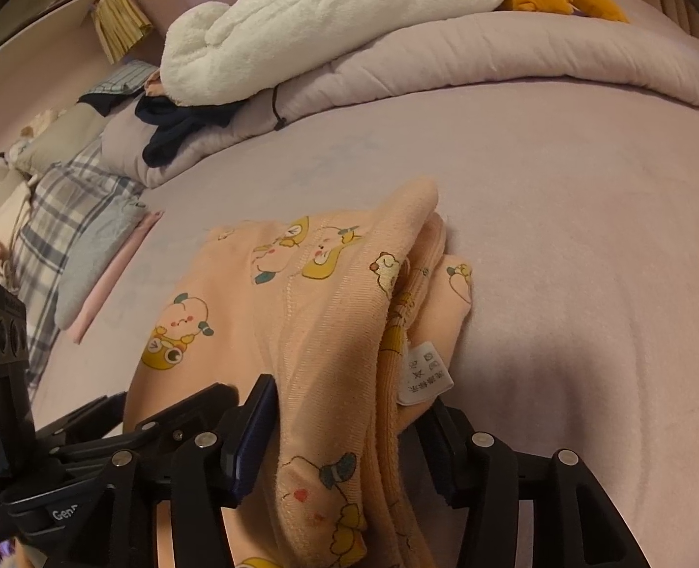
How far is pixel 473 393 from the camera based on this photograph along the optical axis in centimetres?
9.8

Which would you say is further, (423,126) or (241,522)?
(423,126)

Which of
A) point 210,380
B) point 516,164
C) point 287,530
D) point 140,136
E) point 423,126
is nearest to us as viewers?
point 287,530

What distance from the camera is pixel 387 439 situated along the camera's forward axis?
8.0 cm

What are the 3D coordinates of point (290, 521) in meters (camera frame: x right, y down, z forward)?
(-0.016, 0.064, 0.061)

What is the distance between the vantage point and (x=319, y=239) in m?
0.131

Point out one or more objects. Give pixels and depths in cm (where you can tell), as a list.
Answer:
- white fleece (299,21)
- garment (328,322): 8.8 cm

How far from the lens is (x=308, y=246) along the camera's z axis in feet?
0.432

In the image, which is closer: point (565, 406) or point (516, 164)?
point (565, 406)

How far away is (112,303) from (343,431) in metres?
0.388

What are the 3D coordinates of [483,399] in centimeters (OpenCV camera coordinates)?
(4.9, 4.1, 9.4)

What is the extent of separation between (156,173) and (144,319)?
43.7cm

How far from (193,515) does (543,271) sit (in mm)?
148

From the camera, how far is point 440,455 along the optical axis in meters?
0.072

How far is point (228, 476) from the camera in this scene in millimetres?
61

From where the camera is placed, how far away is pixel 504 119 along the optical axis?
0.629 feet

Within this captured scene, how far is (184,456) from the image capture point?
0.060 metres

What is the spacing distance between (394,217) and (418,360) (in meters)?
0.052
